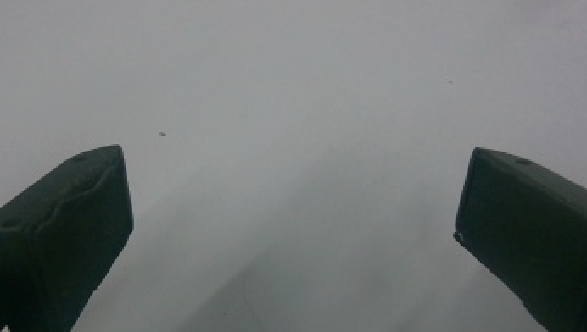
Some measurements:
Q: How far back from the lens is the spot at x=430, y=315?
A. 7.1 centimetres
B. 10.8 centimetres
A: B
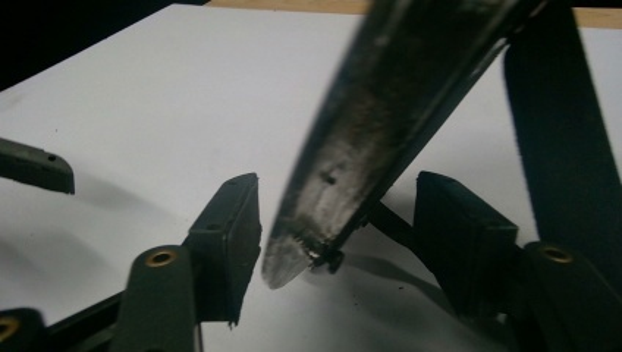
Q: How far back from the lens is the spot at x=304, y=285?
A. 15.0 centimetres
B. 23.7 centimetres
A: A
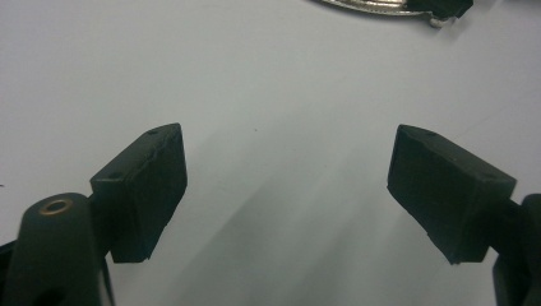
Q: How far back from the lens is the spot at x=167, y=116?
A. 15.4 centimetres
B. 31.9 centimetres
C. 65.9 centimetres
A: A
